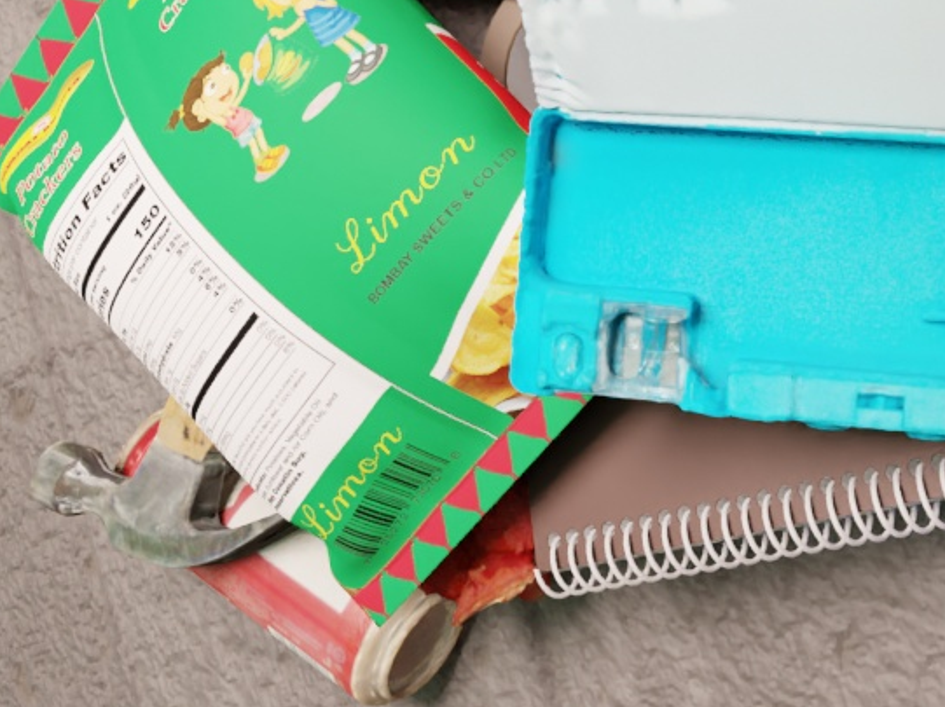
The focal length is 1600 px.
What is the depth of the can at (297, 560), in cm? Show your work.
Opposite edges: (119, 465), (442, 667)
Real size ≈ 17.0 cm
Size in pixels = sqrt((442 - 119)^2 + (667 - 465)^2) = 381 px
Distance = focal length * real size / size in pixels = 1600 * 17.0 / 381 = 71.4 cm
